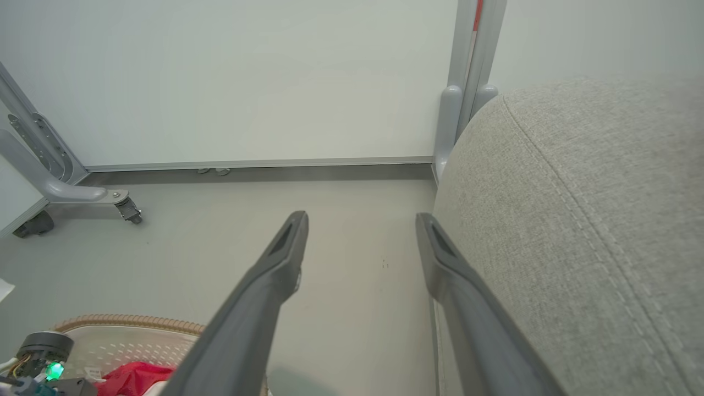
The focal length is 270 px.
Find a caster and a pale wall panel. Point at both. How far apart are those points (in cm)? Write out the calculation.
Caster: at (127, 210), depth ≈ 60.2 cm
Pale wall panel: at (247, 83), depth ≈ 54.0 cm
Difference in the image plane ≈ 40.1 cm
Depth difference = 60.2 − 54.0 = 6.2 cm
Total distance = √(difference in the image plane² + depth difference²) = √(40.1² + 6.2²) = 40.6 cm
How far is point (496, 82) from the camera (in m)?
0.508
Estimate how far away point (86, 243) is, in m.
0.600
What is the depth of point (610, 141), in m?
0.154
